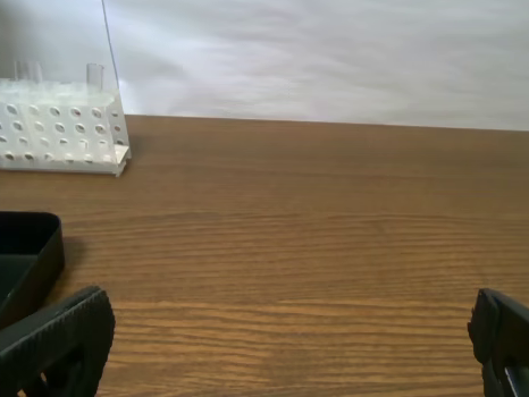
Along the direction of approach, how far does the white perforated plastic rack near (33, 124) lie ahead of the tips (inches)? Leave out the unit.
11.7

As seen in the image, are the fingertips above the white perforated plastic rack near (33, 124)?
no

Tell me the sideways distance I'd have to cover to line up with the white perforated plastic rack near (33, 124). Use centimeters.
left: 30.5

